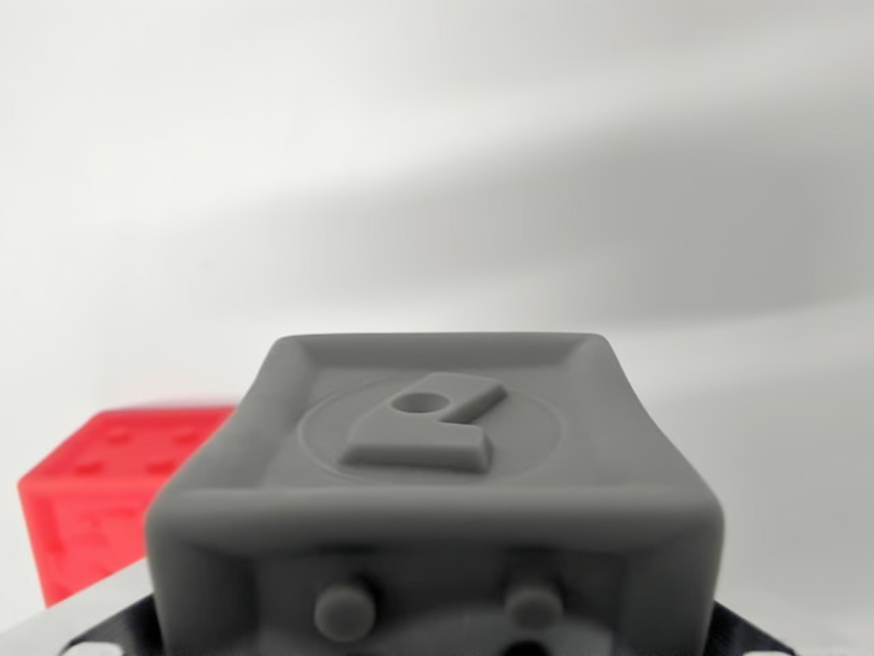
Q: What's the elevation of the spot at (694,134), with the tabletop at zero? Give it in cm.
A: It's 0.0 cm up.
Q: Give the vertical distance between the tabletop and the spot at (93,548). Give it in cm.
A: It's 4.9 cm up.
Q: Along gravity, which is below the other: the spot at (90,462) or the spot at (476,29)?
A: It's the spot at (476,29).
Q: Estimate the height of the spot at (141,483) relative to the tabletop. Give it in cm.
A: Its height is 4.9 cm.
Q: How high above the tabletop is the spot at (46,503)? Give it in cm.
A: Its height is 5.2 cm.
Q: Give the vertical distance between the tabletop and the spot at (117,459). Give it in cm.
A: It's 3.6 cm up.
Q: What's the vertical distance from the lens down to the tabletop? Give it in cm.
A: The camera is at 24.4 cm.
